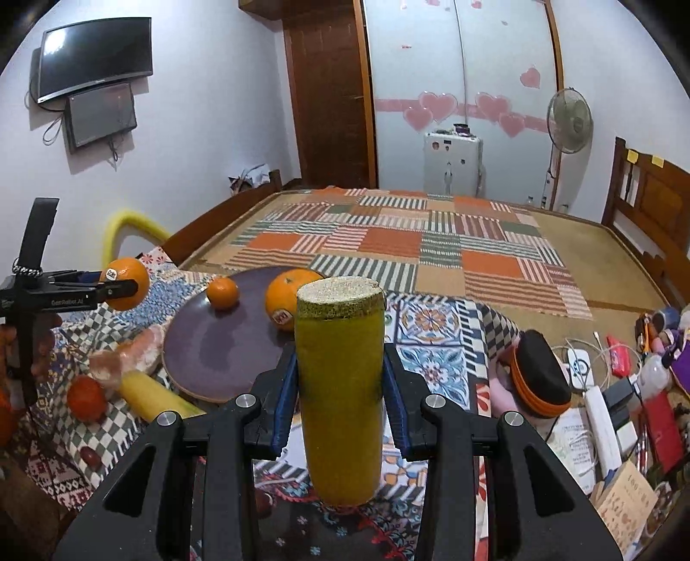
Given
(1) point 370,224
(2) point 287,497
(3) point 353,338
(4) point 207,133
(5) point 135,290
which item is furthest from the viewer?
(4) point 207,133

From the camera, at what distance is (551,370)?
25.3cm

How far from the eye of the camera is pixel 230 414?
7.0cm

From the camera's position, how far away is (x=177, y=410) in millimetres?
153

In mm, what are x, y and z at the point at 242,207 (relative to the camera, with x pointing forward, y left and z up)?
(1123, 429, 359)

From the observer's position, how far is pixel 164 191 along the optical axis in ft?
4.151

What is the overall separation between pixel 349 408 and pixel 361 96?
2.729 metres

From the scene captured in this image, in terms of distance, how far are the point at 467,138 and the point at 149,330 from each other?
1.724 metres

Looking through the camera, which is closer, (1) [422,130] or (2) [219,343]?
(2) [219,343]

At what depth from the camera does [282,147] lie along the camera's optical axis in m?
2.499

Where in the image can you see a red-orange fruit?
(86, 397)

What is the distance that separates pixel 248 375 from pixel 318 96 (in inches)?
110.52

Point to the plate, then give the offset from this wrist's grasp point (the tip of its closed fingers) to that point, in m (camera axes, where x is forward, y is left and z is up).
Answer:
(207, 358), offset (0.099, 0.125, -0.033)

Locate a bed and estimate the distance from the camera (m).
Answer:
[410, 246], 0.766 m

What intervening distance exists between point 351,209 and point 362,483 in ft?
3.378

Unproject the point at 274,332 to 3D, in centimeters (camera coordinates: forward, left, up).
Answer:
(25.2, 6.0, -4.5)

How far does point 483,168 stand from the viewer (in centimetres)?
164.4

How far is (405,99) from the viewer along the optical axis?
61.22 inches

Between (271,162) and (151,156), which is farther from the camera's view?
(271,162)

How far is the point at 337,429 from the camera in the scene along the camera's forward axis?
97 millimetres
